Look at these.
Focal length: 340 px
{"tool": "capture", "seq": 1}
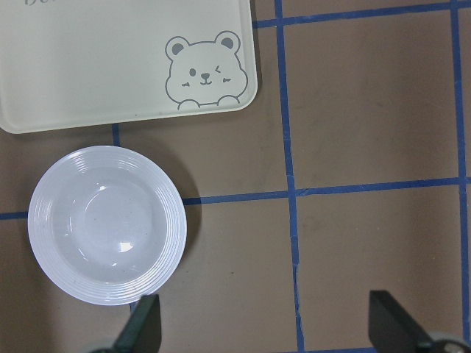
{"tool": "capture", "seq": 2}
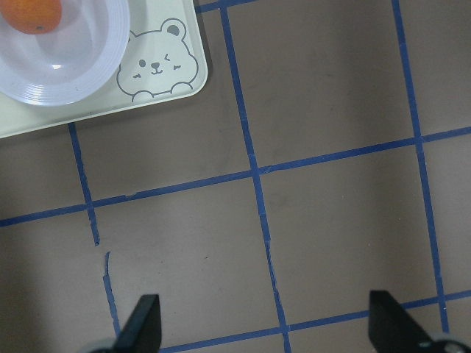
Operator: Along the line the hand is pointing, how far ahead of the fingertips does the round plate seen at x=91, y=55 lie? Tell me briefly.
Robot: Roughly 337 millimeters.
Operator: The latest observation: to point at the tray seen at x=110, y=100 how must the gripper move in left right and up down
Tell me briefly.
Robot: 190 millimeters left and 128 millimeters up.
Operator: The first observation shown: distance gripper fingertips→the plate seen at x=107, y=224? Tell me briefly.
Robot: Close to 394 millimeters.
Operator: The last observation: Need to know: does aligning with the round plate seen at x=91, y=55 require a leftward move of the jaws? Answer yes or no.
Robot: Yes
